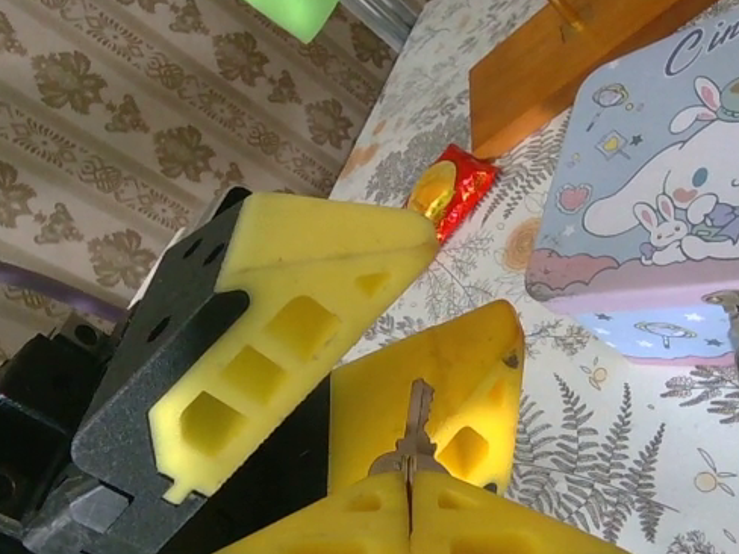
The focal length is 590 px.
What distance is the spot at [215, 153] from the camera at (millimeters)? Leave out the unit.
720
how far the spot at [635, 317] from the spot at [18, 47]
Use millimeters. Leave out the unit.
654
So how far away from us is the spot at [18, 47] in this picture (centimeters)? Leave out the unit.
61.8
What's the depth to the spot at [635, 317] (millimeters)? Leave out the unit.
228
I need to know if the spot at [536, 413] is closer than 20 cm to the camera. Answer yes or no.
no
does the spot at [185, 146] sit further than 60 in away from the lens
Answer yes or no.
no
